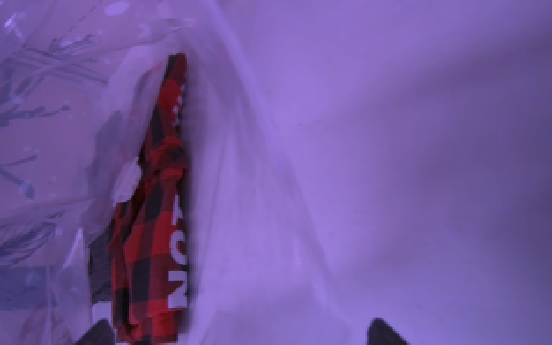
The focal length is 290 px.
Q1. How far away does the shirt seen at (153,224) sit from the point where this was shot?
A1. 28.8 centimeters

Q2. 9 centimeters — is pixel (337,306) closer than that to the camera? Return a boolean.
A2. false

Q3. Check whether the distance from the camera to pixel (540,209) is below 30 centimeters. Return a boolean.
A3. true

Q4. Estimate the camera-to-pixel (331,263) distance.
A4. 18.4 centimeters

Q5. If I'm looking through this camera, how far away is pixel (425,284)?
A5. 15.0 centimeters

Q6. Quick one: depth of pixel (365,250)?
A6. 17.1 centimeters

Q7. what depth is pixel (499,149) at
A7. 13.9 centimeters

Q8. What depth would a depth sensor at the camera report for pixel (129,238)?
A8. 31.4 centimeters

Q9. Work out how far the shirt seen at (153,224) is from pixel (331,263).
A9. 19.0 centimeters

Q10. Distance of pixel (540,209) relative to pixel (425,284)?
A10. 5.3 centimeters

